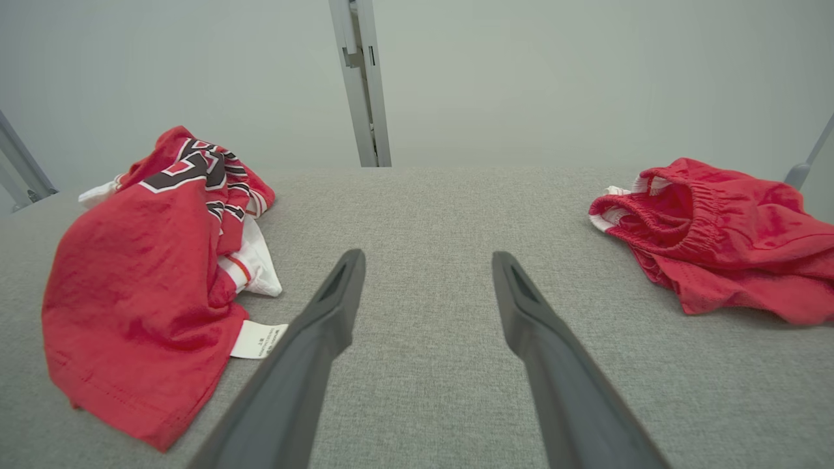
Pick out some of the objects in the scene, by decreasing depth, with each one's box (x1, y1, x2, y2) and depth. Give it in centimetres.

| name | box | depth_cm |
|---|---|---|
| red sports jersey | [589, 158, 834, 324] | 21.1 |
| red sports jersey | [42, 126, 274, 451] | 20.4 |

